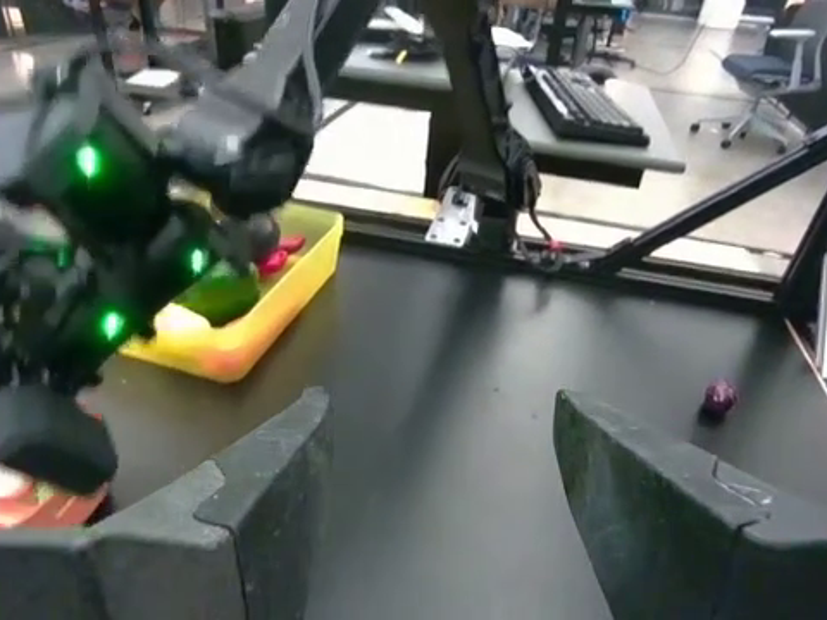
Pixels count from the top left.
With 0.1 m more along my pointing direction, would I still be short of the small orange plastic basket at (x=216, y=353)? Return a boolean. True
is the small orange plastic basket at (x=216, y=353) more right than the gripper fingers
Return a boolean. False
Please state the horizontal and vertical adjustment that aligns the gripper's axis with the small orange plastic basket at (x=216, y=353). 0.166 m left, then 0.140 m down
